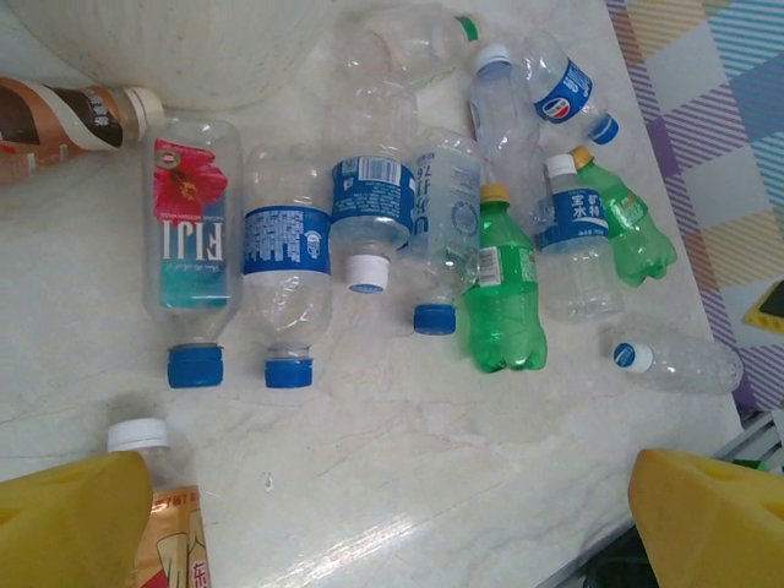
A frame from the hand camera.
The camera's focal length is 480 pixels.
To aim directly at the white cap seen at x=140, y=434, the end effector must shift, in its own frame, down.
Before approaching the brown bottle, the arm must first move 18.0 cm to the left and 4.2 cm up.
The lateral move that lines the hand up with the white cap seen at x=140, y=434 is 13.4 cm to the left.
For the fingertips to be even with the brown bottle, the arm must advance 20.3 cm.
